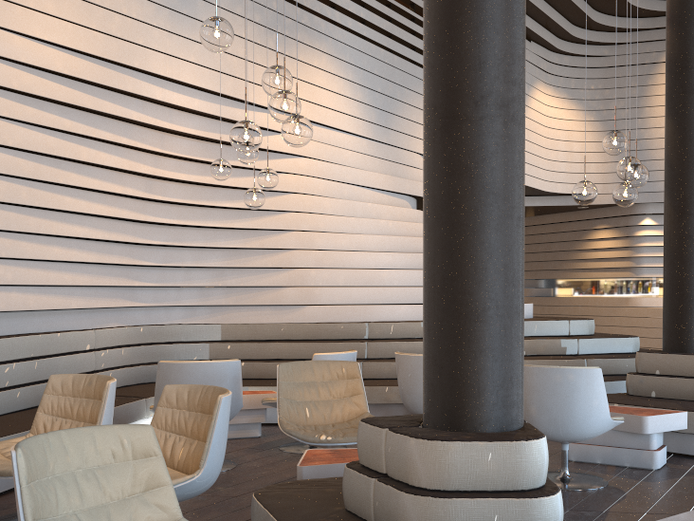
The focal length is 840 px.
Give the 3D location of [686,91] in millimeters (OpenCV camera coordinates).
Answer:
(2701, -1333, 6801)

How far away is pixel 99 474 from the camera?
2730 mm

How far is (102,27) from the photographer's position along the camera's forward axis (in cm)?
607

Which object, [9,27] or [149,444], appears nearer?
[149,444]

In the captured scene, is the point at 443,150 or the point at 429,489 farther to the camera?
the point at 443,150

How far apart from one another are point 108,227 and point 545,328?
456cm

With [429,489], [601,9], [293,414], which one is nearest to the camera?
[429,489]

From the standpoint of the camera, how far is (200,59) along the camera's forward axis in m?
6.94

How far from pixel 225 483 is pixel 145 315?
2768 mm

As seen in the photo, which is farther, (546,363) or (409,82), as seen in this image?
(409,82)

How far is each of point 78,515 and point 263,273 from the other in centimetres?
544

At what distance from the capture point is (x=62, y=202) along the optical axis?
603 centimetres

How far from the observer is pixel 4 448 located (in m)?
4.33

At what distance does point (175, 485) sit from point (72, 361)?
334 cm

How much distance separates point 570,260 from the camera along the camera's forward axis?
16.4m

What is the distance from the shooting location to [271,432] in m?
7.14

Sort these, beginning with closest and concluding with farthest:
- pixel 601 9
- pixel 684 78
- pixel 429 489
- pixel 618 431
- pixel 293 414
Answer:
pixel 429 489
pixel 293 414
pixel 618 431
pixel 684 78
pixel 601 9

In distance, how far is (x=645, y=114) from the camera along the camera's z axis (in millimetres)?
14469

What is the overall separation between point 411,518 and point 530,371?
2.52 metres

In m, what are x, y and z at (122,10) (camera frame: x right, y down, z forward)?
(-1.64, -1.82, 6.24)

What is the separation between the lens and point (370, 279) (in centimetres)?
847

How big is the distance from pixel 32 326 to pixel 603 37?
453 inches

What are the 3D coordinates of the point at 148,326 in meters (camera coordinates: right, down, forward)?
(-1.81, 0.61, 7.58)
